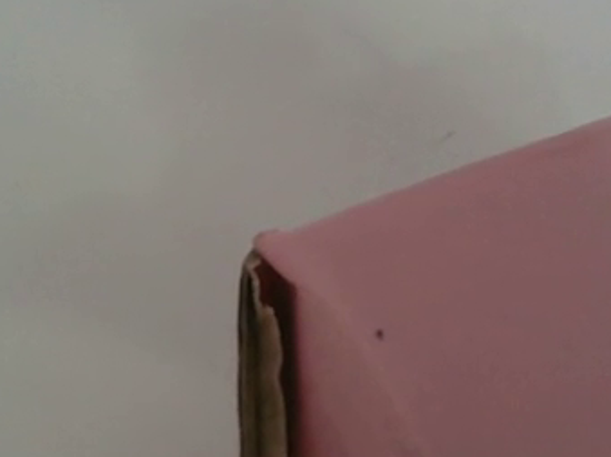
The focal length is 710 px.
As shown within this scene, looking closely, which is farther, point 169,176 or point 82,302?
point 169,176

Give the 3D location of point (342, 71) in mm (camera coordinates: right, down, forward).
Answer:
(18, -74, 343)

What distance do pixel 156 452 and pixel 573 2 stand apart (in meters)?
0.37

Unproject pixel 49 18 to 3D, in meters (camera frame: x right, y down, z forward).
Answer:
(-0.102, -0.083, 0.286)

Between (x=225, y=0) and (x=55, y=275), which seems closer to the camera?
(x=55, y=275)

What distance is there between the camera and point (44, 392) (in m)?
0.23

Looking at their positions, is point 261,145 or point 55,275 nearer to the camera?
point 55,275

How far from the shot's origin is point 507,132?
379 mm

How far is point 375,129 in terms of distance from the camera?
1.114 feet

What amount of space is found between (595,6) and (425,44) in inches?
5.93

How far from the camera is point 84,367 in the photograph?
0.795ft

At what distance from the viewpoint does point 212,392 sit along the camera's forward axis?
10.20 inches

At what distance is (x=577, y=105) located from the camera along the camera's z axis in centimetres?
41.3

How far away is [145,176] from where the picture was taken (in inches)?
10.98

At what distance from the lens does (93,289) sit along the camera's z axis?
25.4 cm

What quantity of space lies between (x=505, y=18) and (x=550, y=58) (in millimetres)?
35

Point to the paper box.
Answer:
(573,441)

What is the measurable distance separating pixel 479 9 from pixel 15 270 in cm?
28.9
